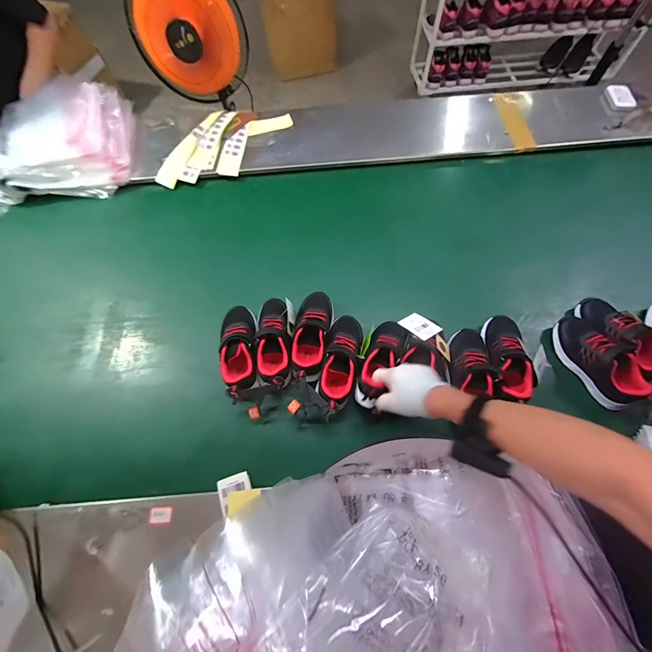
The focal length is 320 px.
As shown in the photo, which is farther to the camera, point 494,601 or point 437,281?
point 437,281

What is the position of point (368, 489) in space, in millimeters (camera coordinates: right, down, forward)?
(67, 254, 490)

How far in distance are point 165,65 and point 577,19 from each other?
1.771 metres

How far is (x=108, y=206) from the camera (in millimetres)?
778

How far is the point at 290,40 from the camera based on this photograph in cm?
169.8

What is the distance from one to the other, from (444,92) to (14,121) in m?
1.790

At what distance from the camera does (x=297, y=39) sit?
1.698 m

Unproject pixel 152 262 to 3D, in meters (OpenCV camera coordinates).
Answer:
(-0.405, -0.149, 0.736)

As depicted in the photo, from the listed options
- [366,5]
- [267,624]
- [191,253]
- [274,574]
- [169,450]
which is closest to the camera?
[267,624]

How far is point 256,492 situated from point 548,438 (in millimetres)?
414

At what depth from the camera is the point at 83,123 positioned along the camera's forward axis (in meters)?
0.758

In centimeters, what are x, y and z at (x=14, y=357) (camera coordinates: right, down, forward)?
(-62.0, 6.3, 62.7)

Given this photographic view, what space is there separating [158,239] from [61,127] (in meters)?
0.348

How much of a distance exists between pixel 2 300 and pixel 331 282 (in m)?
0.710

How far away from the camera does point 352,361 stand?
1.838ft

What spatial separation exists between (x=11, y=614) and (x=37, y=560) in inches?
4.85

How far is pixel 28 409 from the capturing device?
59.4 centimetres

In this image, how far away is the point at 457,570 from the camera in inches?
16.88

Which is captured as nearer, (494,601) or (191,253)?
(494,601)

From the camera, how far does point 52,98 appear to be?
76.2 centimetres

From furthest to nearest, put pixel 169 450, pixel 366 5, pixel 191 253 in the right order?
pixel 366 5
pixel 191 253
pixel 169 450

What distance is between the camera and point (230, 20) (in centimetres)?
81.1

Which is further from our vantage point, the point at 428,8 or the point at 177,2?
the point at 428,8
